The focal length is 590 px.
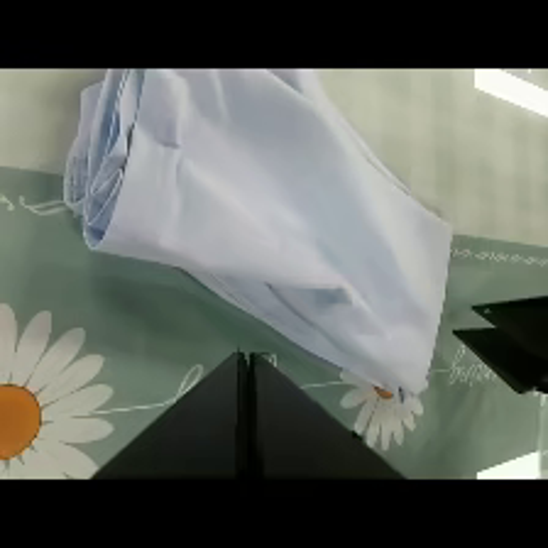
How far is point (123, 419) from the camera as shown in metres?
0.337

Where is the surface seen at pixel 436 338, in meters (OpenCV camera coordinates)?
(0.168, 0.051, 0.544)

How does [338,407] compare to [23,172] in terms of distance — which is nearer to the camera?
[23,172]

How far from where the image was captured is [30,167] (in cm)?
31.0

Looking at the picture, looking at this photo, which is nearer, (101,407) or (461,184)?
(101,407)

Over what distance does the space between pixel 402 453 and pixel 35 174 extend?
369 millimetres

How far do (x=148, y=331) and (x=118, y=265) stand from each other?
0.043 metres

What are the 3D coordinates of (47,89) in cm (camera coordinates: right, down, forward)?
(-11.3, -10.5, 31.8)

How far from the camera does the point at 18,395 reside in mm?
300

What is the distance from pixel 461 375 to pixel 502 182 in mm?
222

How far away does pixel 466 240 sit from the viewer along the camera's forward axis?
583mm

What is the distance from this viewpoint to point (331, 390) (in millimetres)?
449

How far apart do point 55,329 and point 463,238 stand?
0.416 metres

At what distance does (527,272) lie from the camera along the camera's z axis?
663mm

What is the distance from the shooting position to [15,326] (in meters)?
0.301

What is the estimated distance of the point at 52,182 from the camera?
0.318 meters

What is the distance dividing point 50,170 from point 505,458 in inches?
20.91

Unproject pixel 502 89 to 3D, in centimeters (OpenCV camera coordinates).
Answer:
(27.2, -21.4, 64.7)

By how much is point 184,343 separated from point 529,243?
0.476 m

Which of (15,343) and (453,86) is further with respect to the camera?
(453,86)

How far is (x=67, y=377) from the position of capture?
31.7cm
